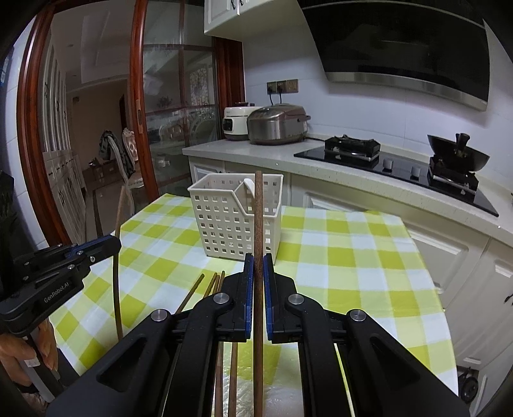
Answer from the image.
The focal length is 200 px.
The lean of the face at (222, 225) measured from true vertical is 2°.
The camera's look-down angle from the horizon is 27°.
